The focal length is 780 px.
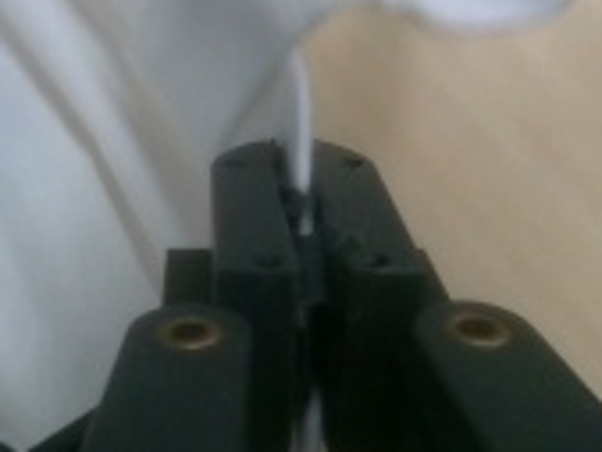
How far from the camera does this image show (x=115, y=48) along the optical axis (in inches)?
7.06

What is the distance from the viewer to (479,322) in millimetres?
74

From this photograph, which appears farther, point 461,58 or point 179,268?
point 461,58

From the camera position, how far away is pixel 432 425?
6.8 cm

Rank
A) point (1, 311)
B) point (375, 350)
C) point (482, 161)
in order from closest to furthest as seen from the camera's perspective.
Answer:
point (375, 350) → point (1, 311) → point (482, 161)

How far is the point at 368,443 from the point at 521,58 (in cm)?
17.7

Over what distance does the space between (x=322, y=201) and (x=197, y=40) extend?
73 millimetres

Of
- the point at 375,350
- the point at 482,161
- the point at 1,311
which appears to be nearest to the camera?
the point at 375,350

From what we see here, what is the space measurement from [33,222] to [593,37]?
7.01 inches

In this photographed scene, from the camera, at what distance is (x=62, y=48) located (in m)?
0.18

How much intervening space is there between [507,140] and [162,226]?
0.10 m

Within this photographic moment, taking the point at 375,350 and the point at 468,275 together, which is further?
the point at 468,275

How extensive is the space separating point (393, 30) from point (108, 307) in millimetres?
116

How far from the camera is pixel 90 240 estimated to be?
16.7 cm

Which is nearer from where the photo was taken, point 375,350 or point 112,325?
point 375,350

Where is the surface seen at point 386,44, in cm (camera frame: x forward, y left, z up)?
(22.0, -2.4, 5.2)

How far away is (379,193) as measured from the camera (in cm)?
9.3

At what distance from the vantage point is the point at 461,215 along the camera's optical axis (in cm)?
20.6

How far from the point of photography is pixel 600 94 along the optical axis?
0.782 ft

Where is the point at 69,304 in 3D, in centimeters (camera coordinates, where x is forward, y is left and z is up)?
(16.2, 4.9, -1.7)

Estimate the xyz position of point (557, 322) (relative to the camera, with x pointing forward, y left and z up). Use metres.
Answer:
(0.204, -0.063, -0.023)

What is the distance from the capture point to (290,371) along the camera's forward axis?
0.259 ft

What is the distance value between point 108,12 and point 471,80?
0.10 metres
